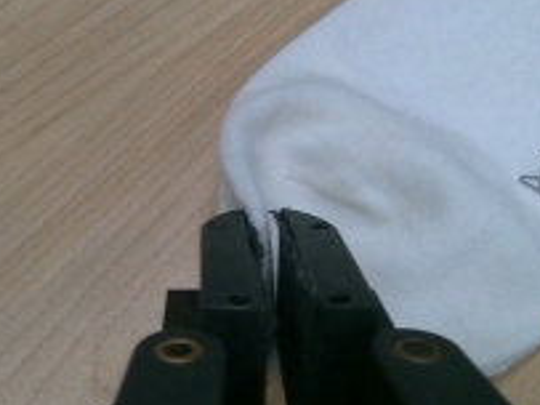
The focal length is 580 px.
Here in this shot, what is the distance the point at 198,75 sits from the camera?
14.4cm

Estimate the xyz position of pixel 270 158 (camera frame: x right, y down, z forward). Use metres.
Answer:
(0.000, -0.008, 0.113)

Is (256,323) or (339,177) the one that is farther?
(339,177)

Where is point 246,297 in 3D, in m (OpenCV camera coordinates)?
(-0.003, 0.013, 0.077)

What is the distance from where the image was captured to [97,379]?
114 millimetres

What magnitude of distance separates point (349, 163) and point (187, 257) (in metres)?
0.041

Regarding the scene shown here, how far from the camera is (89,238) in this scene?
0.125 meters

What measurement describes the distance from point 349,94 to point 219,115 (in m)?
0.034

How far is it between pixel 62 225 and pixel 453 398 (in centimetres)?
9.3

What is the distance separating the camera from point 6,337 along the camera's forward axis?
11.5 centimetres

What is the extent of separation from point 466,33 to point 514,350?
2.79 inches

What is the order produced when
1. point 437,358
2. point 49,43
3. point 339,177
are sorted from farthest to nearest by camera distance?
point 49,43, point 339,177, point 437,358

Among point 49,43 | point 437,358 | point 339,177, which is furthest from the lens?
point 49,43

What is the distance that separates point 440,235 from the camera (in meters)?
0.108

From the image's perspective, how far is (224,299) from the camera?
0.076 m

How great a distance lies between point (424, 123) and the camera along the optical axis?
0.400ft

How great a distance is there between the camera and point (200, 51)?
5.77 inches

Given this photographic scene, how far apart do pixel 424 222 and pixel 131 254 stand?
0.200 ft

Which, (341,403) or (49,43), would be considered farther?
(49,43)

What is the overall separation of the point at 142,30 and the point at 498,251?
0.325 ft

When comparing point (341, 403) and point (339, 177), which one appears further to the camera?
point (339, 177)

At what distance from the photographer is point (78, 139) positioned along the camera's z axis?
13.4 cm

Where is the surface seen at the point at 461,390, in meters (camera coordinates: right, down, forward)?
(0.020, 0.020, 0.063)
